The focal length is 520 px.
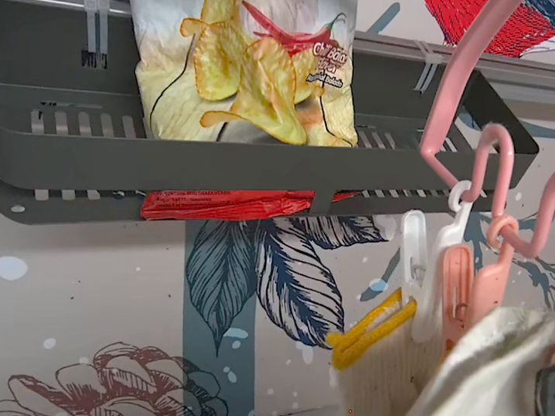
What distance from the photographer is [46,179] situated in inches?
12.17

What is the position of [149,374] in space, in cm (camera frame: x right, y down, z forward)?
(-13.9, 17.6, 58.8)

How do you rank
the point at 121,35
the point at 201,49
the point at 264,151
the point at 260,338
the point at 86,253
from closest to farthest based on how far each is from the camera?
1. the point at 264,151
2. the point at 201,49
3. the point at 121,35
4. the point at 86,253
5. the point at 260,338

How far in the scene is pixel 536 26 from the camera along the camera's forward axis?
58.7 cm

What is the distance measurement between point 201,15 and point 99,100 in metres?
0.109

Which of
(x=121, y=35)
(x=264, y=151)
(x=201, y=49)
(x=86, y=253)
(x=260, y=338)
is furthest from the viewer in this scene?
(x=260, y=338)

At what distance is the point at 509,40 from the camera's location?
58.4 cm

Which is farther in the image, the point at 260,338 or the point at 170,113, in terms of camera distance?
the point at 260,338

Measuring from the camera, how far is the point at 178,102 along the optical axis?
0.355 metres

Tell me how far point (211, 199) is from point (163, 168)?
3.7 centimetres

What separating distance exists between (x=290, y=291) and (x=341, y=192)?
0.260 m

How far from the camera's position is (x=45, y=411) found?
55.8cm

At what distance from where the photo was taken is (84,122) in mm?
394

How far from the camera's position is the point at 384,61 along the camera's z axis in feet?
1.544

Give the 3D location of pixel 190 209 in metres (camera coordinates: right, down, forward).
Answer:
(-0.053, 0.003, 0.350)

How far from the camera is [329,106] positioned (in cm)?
40.6

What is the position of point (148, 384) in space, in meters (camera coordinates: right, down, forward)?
(-0.142, 0.187, 0.592)

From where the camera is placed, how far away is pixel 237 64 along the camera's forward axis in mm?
348

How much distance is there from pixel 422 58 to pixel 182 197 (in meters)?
0.266

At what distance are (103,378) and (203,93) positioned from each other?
1.143 ft

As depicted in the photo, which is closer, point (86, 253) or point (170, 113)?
point (170, 113)

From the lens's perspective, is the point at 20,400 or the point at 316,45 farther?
the point at 20,400

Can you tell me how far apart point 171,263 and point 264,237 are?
101 mm
